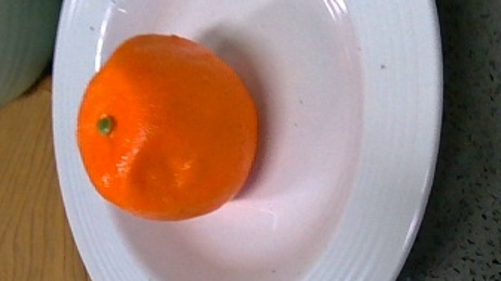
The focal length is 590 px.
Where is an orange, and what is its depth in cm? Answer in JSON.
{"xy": [167, 125], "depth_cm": 21.5}
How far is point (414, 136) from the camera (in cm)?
17.3
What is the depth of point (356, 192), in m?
0.192
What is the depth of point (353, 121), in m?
0.209
